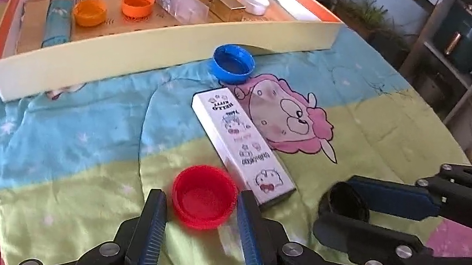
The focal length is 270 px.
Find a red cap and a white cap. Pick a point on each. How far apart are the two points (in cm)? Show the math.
Red cap: at (204, 201), depth ≈ 12.6 cm
White cap: at (255, 1), depth ≈ 27.2 cm
Offset across the image ≈ 18.2 cm
Depth offset = 27.2 − 12.6 = 14.6 cm
Distance = √(offset across the image² + depth offset²) = √(18.2² + 14.6²) = 23.3 cm
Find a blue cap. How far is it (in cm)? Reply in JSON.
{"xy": [231, 63], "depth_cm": 19.7}
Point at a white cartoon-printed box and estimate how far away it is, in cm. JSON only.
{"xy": [244, 144], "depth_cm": 14.4}
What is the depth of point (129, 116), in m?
0.157
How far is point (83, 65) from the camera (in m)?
0.157
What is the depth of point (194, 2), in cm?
22.1
